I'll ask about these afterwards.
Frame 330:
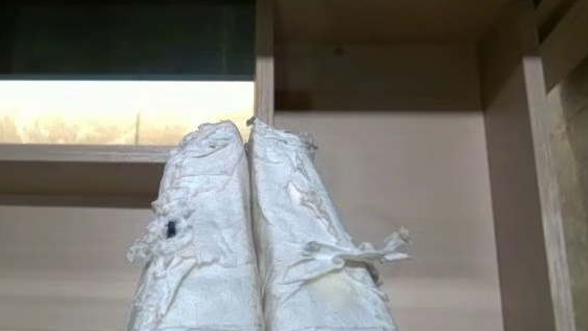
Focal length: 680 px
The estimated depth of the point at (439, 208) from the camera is 80.1cm.
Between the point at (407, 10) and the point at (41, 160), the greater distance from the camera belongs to the point at (407, 10).
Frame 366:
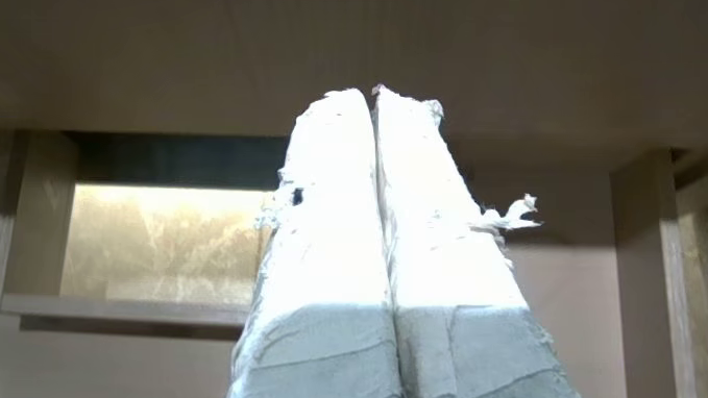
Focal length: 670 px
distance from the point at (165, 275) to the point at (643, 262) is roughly 54.3cm
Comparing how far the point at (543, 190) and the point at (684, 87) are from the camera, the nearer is the point at (684, 87).
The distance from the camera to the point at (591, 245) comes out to 80.6cm.
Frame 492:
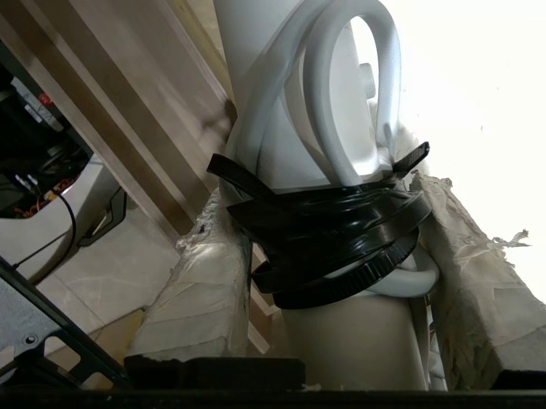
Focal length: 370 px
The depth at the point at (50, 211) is 97.8cm.
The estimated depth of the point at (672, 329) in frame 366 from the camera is 68.4cm.
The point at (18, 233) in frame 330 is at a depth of 74.3cm.
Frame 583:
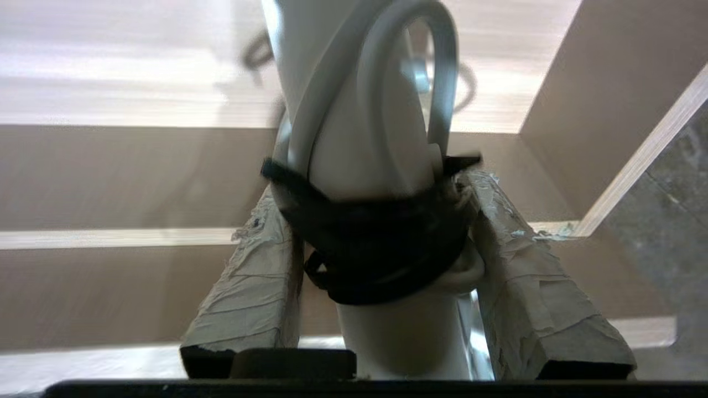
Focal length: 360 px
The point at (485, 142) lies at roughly 35.6cm from the camera.
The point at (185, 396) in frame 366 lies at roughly 76.3cm from the camera.
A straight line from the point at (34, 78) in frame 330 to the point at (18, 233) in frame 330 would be 22.4cm long.
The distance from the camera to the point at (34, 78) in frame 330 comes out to 85.5cm.
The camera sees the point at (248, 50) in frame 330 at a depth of 89.1cm.
